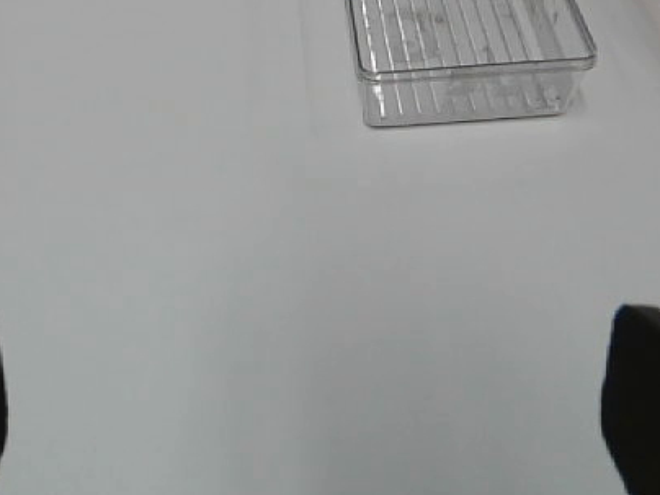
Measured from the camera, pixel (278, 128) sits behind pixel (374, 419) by 0.101 metres.
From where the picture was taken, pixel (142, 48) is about 0.516 metres away.
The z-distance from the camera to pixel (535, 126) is 0.478 metres.
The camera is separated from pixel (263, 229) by 0.435 metres.
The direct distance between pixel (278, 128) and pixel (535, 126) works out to 0.152 metres.
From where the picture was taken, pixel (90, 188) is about 0.450 metres away.
